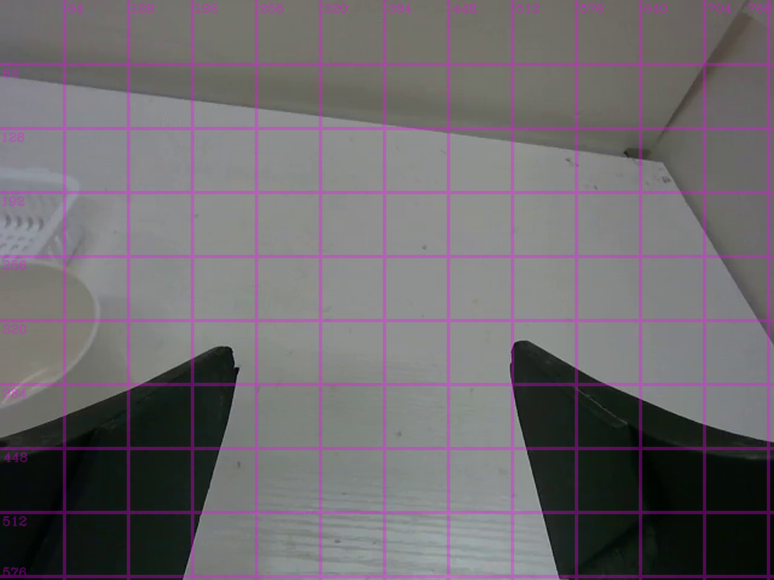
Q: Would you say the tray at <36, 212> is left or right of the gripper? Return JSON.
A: {"result": "left"}
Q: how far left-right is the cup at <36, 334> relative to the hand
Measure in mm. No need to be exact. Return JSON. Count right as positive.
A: {"right_mm": -172}
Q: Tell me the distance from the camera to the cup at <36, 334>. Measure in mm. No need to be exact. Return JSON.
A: {"result_mm": 238}
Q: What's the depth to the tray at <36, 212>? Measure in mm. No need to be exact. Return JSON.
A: {"result_mm": 314}
